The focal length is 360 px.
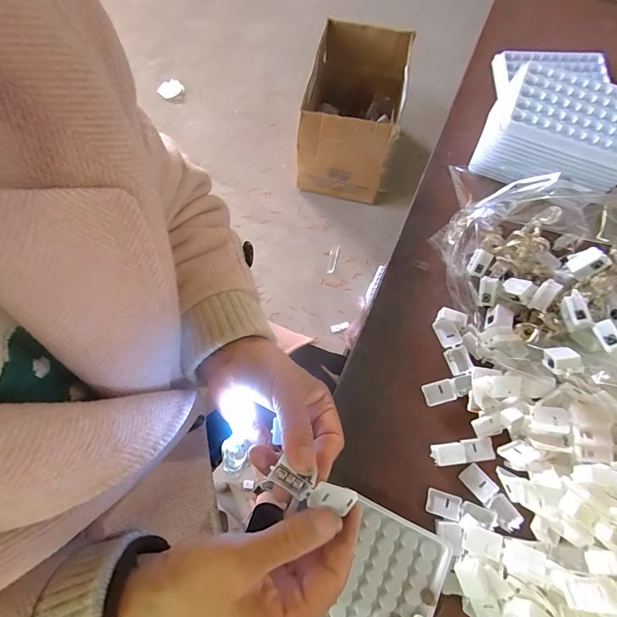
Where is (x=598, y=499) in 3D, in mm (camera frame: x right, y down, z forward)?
(207, 138, 265)

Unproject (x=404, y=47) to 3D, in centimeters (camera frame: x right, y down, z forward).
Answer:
(28.0, -76.5, 111.8)

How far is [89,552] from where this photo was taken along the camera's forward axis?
0.231m

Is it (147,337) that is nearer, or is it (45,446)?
(45,446)

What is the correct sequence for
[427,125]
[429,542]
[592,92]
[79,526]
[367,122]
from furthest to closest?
1. [427,125]
2. [367,122]
3. [592,92]
4. [429,542]
5. [79,526]

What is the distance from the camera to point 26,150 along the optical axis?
18.2 cm

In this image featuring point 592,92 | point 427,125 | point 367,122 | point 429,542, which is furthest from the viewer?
point 427,125

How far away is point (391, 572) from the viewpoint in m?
0.279

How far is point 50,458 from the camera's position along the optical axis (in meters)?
0.165

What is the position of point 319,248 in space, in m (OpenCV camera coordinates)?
(0.033, -0.195, 1.207)

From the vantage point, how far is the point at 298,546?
194 mm

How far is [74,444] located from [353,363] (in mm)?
241

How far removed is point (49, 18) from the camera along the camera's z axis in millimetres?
173

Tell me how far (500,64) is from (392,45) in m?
0.805

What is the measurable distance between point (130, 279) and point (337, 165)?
3.218ft

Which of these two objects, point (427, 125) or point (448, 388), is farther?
point (427, 125)

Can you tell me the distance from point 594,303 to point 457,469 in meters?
0.188

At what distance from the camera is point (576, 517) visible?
27.5 cm

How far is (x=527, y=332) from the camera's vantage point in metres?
0.343

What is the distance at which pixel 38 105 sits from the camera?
0.178m

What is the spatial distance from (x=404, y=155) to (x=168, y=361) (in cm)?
130.3

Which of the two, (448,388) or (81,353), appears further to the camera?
(448,388)

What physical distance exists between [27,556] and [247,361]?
0.534 ft
